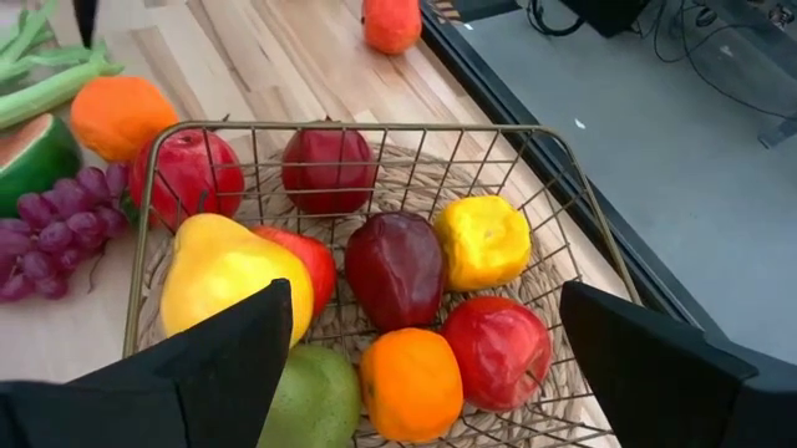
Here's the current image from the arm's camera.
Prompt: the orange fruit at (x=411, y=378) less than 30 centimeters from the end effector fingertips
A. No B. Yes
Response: B

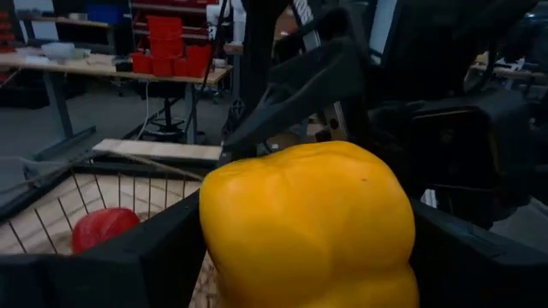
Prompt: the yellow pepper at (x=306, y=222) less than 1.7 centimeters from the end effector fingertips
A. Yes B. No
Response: B

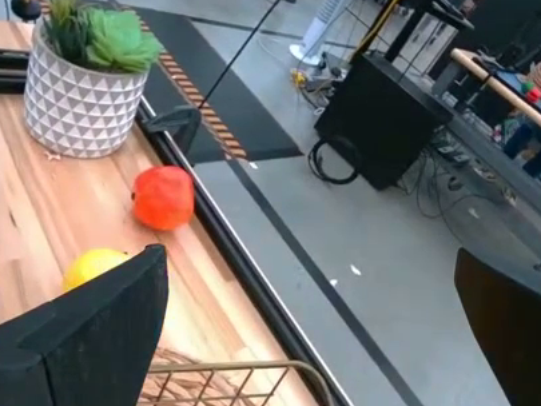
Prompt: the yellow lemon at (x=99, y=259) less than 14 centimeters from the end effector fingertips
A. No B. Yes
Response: A

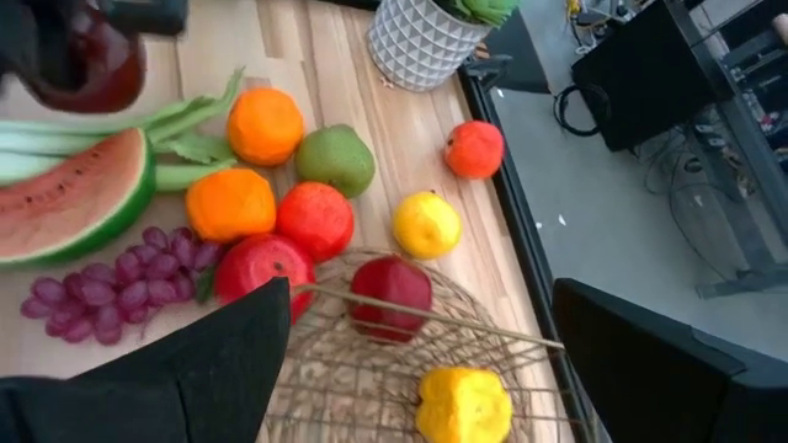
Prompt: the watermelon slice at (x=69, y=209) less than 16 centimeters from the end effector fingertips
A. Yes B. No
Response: B

